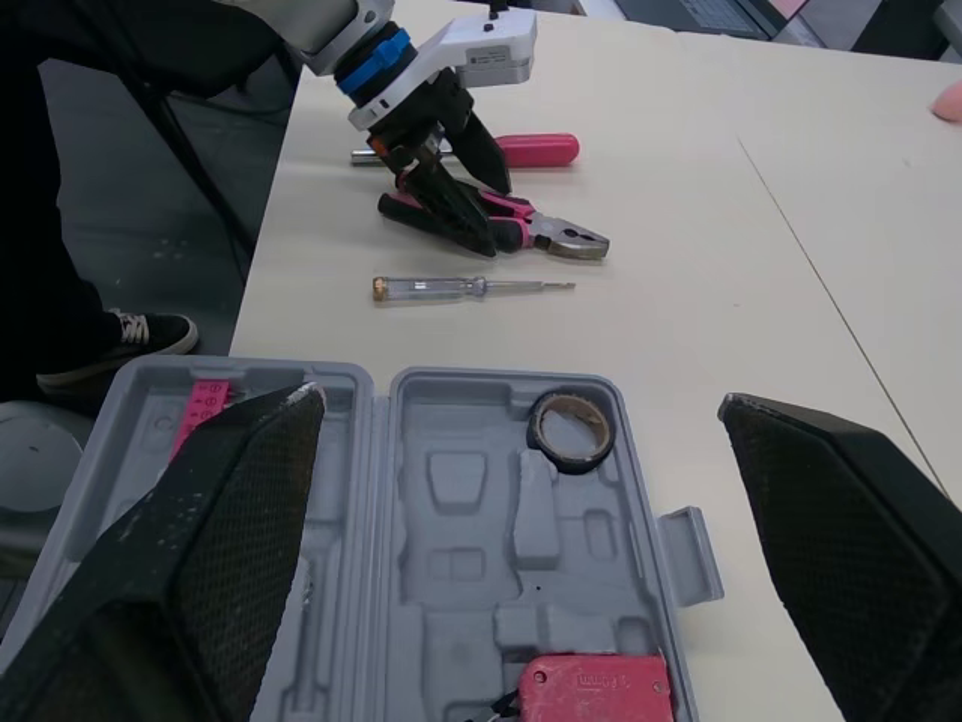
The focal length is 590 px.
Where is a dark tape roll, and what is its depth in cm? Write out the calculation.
Location: (568, 405)
Endpoints: (535, 403), (603, 458)
Span in the image = √((603 − 535)² + (458 − 403)²) = 87 px
Real span ≈ 4.2 cm
Distance = focal length × real span ÷ span in the image = 590 × 4.2 ÷ 87 = 28.5 cm
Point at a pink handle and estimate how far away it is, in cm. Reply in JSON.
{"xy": [538, 149], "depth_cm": 44.0}
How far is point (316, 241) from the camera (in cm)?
37.2
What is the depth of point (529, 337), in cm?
34.7
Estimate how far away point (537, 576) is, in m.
0.251
